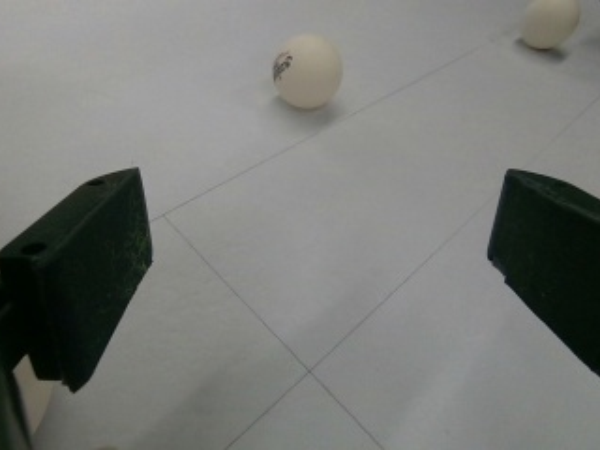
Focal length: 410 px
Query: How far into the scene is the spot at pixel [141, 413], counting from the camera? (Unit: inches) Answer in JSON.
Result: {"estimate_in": 4.9}
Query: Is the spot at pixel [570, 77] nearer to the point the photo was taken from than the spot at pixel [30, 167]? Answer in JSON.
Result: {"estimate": false}
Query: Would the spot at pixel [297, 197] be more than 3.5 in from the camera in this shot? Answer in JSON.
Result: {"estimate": true}
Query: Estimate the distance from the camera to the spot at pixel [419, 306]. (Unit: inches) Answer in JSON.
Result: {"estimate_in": 6.3}
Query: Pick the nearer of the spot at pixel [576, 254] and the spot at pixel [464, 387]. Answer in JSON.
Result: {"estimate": "spot at pixel [576, 254]"}
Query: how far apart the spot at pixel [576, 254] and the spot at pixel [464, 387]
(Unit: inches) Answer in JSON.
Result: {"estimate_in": 3.3}
